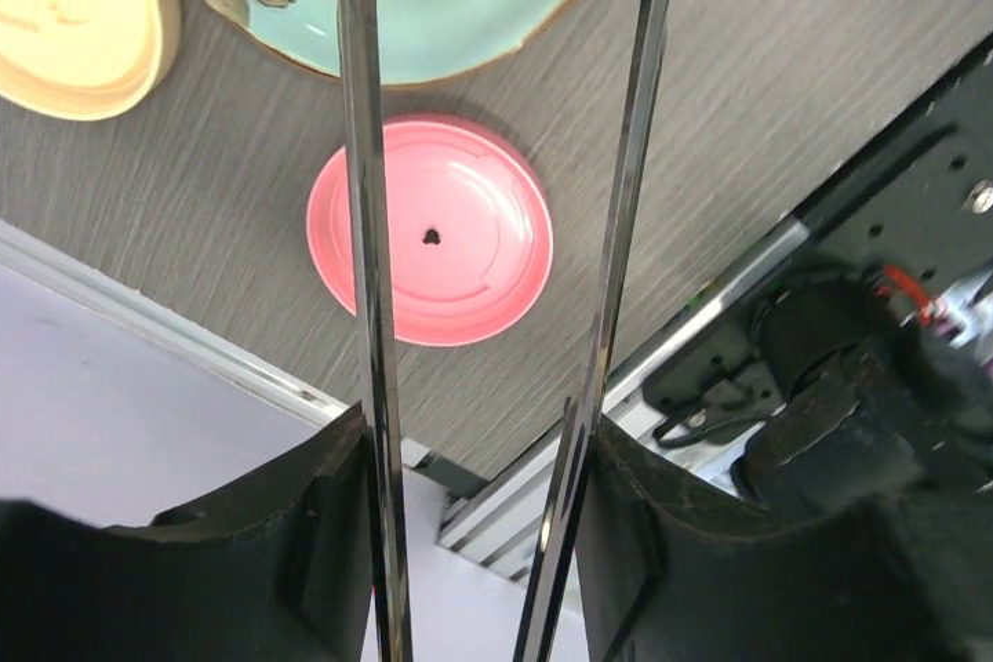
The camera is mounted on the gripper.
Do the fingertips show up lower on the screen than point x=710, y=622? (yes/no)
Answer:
No.
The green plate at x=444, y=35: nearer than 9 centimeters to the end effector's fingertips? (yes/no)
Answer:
no
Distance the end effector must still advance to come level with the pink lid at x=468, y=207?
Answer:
158 millimeters more.
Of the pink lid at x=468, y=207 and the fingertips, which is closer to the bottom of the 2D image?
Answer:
The fingertips are closer to the bottom edge than the pink lid at x=468, y=207.
